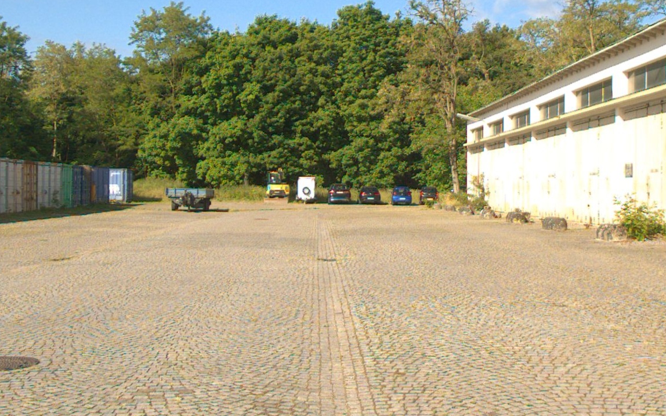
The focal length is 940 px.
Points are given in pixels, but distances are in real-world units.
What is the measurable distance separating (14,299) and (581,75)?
25.9 m

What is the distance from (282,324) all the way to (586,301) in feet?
13.1

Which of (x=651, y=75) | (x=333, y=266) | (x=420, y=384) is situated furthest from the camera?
(x=651, y=75)

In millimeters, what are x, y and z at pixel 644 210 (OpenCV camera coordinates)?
(7972, 65, 23932)

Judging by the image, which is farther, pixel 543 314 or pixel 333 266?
pixel 333 266

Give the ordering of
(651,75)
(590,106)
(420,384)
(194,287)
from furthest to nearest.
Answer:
(590,106)
(651,75)
(194,287)
(420,384)

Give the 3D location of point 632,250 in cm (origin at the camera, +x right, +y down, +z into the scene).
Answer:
(639, 88, 2001)

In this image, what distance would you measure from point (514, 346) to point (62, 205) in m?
47.5

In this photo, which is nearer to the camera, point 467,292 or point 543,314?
point 543,314

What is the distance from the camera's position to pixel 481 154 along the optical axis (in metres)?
56.0

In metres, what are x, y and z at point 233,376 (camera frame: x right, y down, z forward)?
(-0.82, 1.33, 7.78)

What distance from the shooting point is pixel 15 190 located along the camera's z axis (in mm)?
44550

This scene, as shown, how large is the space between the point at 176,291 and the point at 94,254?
940 centimetres

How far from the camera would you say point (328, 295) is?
1399 centimetres

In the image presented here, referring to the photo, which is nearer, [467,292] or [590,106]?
[467,292]

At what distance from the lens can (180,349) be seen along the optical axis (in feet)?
29.4

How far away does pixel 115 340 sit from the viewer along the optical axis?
947 centimetres

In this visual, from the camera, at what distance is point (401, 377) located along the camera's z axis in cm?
779

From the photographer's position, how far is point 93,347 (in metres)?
9.12

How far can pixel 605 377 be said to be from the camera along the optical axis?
7.35 metres

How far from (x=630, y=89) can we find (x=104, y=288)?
20631 millimetres

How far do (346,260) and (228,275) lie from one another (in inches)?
174

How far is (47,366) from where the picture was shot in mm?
8107
